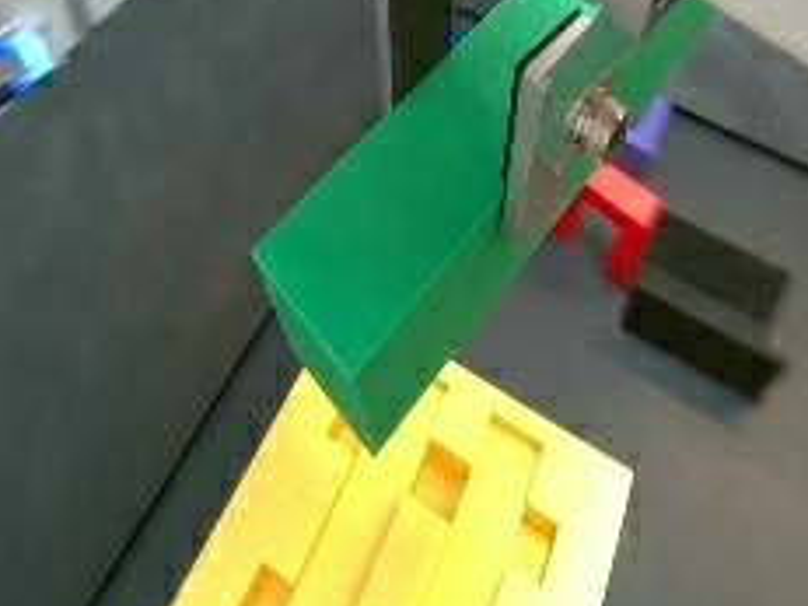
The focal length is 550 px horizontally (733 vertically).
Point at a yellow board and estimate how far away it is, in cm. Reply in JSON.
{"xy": [466, 558], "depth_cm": 34.8}
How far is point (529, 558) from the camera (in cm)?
36.4
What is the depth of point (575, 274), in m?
0.50
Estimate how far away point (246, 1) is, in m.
0.47
